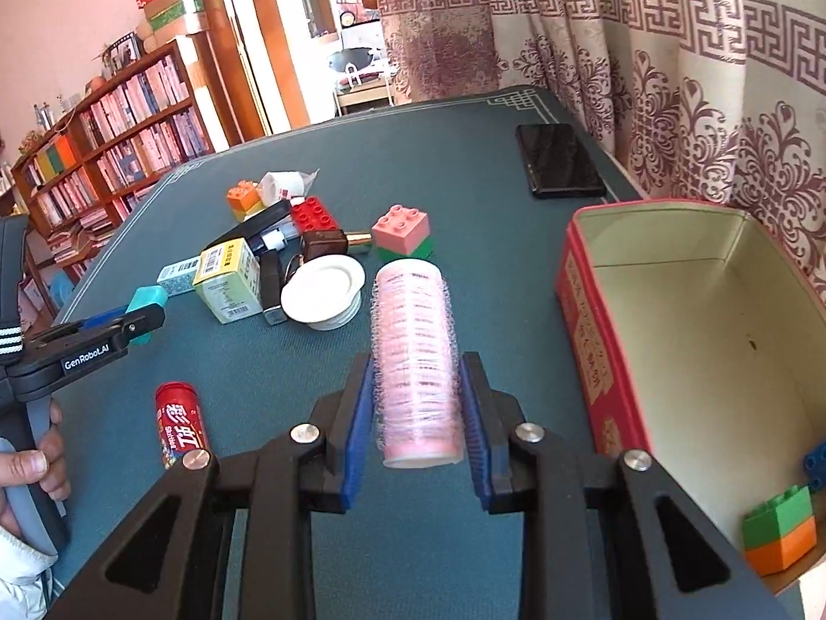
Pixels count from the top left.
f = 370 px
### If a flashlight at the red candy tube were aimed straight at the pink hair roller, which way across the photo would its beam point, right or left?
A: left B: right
B

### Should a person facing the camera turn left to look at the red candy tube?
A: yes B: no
B

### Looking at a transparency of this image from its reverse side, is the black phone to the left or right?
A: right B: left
B

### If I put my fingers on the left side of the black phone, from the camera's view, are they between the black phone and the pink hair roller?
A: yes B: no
A

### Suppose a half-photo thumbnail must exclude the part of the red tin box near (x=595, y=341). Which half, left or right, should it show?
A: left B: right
A

